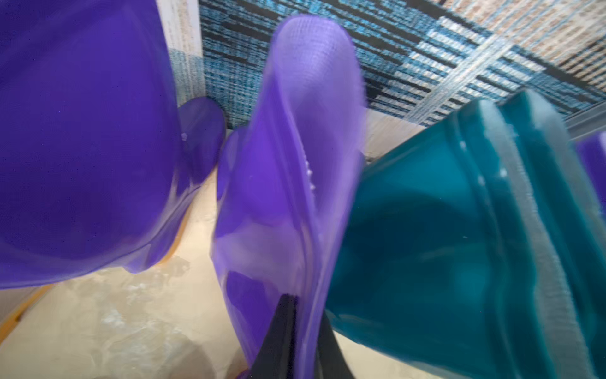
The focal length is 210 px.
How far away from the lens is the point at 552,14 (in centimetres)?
22.4

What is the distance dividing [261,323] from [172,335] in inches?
7.48

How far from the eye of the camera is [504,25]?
236 millimetres

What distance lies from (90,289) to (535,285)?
40.0cm

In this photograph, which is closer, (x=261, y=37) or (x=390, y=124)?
(x=261, y=37)

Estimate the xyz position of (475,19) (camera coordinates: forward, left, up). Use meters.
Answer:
(0.233, -0.193, 0.172)

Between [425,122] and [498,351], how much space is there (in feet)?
1.121

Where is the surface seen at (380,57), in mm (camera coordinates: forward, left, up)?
(276, -106, 158)

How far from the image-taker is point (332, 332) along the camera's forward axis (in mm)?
71

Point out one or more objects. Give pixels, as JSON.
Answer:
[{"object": "short purple boot", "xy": [288, 163]}]

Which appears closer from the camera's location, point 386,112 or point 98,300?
point 98,300

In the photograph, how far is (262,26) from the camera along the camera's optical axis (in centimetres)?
24.9

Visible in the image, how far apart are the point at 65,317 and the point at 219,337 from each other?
0.551 ft

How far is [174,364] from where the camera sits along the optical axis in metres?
0.251

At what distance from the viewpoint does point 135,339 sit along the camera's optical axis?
0.812ft

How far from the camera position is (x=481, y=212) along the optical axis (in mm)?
132

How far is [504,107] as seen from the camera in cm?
14.8

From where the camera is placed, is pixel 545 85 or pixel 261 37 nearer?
pixel 261 37
